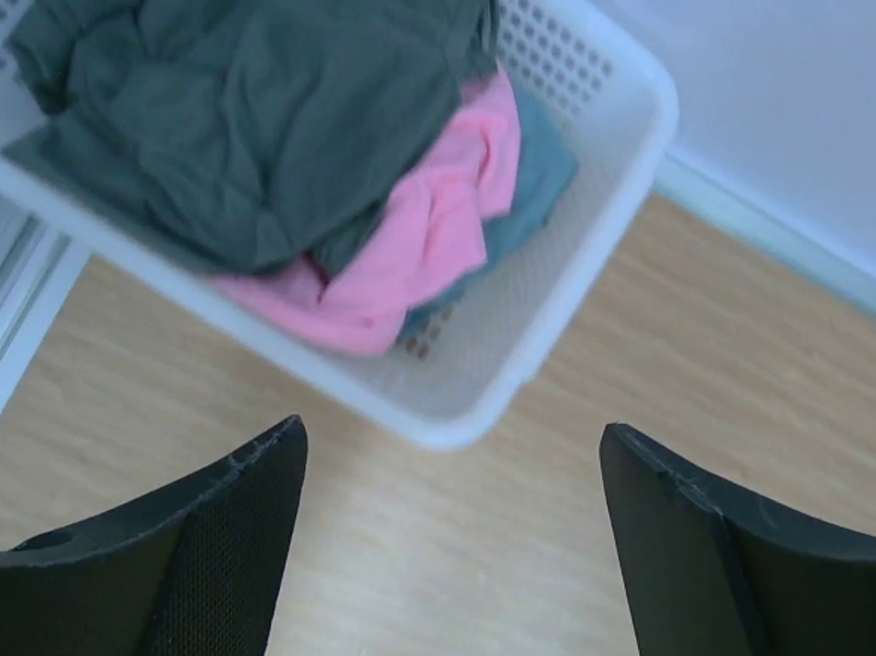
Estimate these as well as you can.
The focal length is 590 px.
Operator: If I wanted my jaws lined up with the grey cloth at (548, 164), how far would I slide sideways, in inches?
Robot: Right: 2.2 in.
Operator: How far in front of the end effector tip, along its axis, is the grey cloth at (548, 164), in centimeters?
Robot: About 26.5 cm.
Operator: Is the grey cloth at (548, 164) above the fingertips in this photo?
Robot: Yes.
